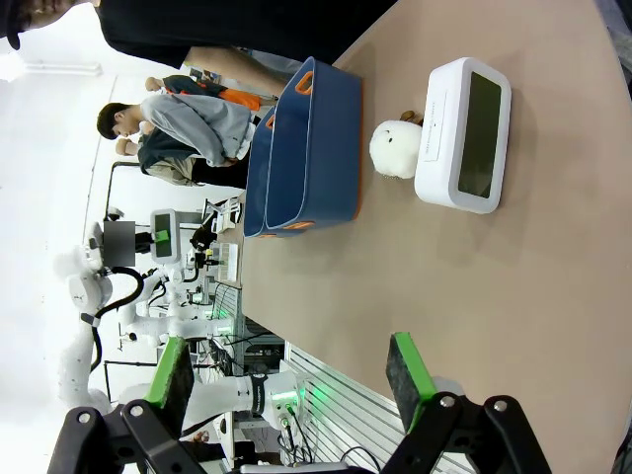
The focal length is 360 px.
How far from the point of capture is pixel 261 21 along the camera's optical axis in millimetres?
654

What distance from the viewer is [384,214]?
0.485 metres

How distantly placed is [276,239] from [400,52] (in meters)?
0.579

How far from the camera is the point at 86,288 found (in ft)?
2.470

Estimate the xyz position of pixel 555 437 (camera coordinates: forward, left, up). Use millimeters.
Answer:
(215, -196, -160)

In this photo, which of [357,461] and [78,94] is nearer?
[357,461]

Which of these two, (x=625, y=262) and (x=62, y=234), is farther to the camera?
(x=62, y=234)

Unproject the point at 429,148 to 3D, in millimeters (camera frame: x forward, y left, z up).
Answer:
(300, -100, 85)

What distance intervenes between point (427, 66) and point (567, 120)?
22.8 centimetres

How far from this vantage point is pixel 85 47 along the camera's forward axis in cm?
384.0

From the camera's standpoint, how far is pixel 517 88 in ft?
0.929

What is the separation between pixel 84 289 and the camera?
2.454 feet

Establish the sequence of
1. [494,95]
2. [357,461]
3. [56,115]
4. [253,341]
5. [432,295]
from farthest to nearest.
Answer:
[56,115] → [253,341] → [357,461] → [432,295] → [494,95]

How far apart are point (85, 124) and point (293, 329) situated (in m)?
5.485

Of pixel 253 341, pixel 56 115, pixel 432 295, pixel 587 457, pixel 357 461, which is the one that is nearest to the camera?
pixel 587 457

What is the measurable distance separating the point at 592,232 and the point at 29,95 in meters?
6.517

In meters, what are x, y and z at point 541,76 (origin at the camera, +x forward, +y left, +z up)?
(0.255, -0.205, 0.153)

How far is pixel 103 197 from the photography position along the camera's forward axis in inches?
182.60

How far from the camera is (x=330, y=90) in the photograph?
0.526 m

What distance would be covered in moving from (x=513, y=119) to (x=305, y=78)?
0.417 m

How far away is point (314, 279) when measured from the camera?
0.684 m

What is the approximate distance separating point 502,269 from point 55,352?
18.867ft
